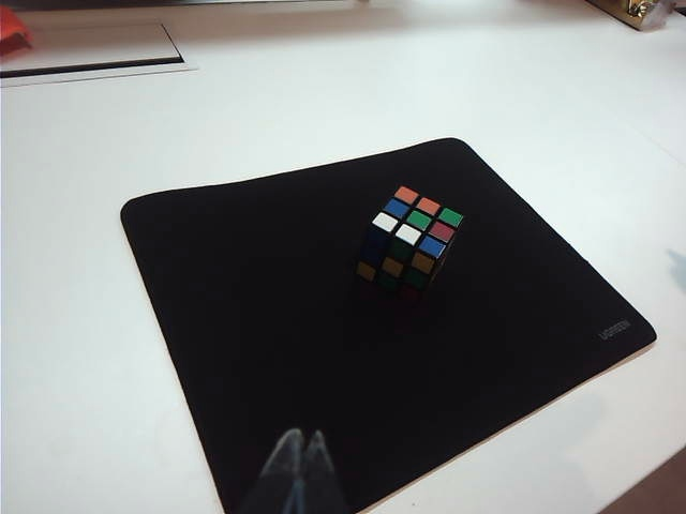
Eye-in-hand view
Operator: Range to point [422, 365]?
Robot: about 34.8cm
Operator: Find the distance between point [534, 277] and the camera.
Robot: about 42.8cm
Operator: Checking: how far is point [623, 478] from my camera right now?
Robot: about 32.4cm
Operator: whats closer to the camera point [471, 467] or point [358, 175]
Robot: point [471, 467]
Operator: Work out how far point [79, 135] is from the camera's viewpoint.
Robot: about 44.1cm
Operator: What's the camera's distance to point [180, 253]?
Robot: about 37.4cm
